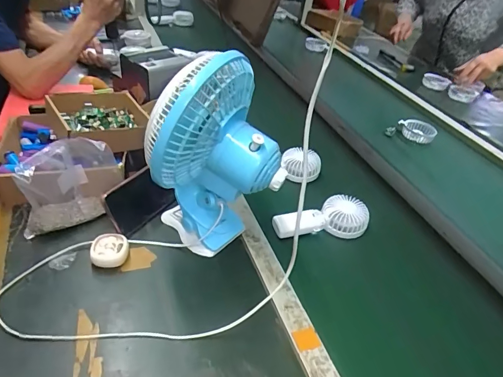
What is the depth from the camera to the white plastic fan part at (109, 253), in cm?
59.9
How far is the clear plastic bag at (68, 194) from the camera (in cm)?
62.0
